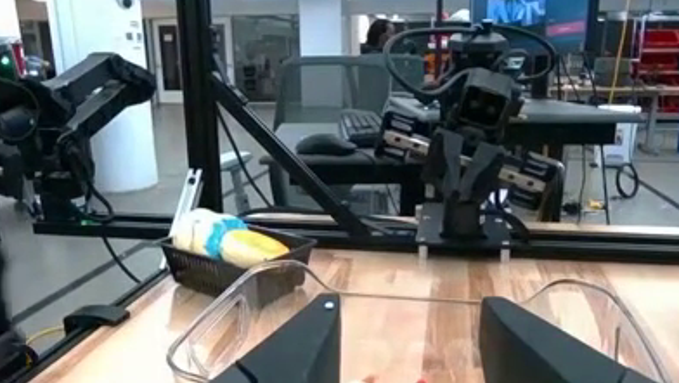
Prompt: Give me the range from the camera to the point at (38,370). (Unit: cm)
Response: 48.2 cm

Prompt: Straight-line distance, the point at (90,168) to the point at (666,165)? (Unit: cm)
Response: 576.7 cm

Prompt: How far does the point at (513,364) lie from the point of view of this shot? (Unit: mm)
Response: 84 mm

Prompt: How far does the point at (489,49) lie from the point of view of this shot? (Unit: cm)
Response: 61.1 cm

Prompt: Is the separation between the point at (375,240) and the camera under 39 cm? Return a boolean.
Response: False

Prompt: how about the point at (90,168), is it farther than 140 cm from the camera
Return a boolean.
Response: False

